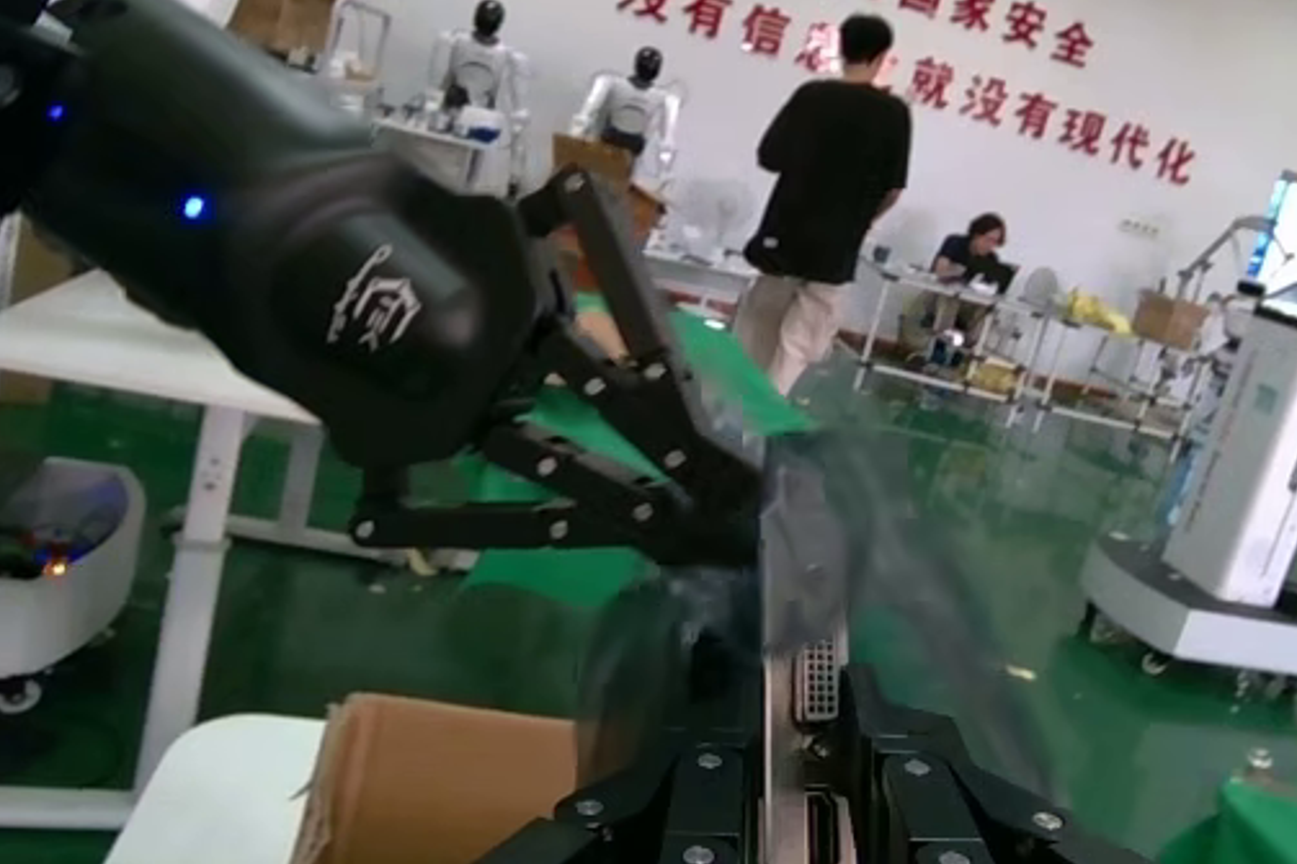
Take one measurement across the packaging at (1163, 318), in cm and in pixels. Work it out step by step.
Physical size ≈ 36.0 cm
Edge pixels: (1138, 312), (1200, 329)
Size in pixels = √((1200 − 1138)² + (329 − 312)²) = 64 px
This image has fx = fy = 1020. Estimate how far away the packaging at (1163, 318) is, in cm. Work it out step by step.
Depth = focal length × physical size ÷ size in pixels = 1020 × 36.0 ÷ 64 = 573.8 cm
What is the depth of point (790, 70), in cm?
644.6
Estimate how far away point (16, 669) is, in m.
1.506
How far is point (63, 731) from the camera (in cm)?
156.4
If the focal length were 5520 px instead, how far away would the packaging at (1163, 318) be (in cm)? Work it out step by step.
Depth = focal length × physical size ÷ size in pixels = 5520 × 36.0 ÷ 64 = 3105.0 cm
